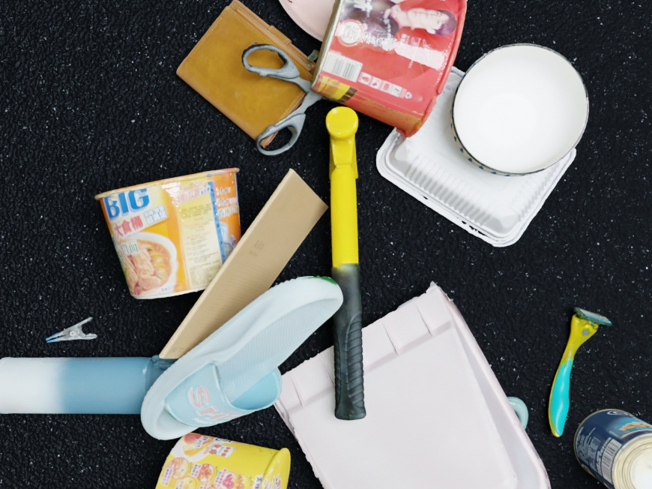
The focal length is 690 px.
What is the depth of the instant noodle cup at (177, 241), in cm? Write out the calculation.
Edge pixels: (95, 197), (238, 169)
True size ~ 15.1 cm
Size in pixels = sqrt((238 - 95)**2 + (197 - 169)**2) = 146 px
Depth = focal length * true size / size in pixels = 690 * 15.1 / 146 = 71.4 cm
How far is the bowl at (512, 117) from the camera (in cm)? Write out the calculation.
Edge pixels: (452, 108), (588, 108)
True size ~ 12.7 cm
Size in pixels = 588 - 452 = 136 px
Depth = focal length * true size / size in pixels = 690 * 12.7 / 136 = 64.4 cm
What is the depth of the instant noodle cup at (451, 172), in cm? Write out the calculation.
Edge pixels: (392, 130), (527, 226)
True size ~ 17.0 cm
Size in pixels = sqrt((527 - 392)**2 + (226 - 130)**2) = 166 px
Depth = focal length * true size / size in pixels = 690 * 17.0 / 166 = 70.7 cm
